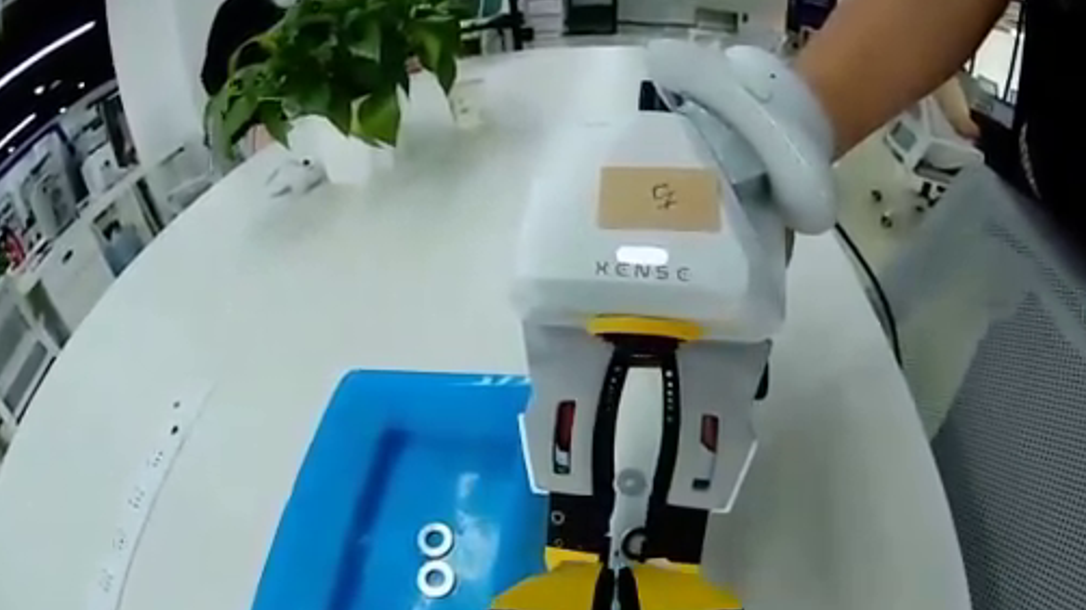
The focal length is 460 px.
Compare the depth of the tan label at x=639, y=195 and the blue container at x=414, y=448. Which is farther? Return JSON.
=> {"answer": "blue container"}
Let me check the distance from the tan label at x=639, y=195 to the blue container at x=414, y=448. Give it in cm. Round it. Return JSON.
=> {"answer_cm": 22}
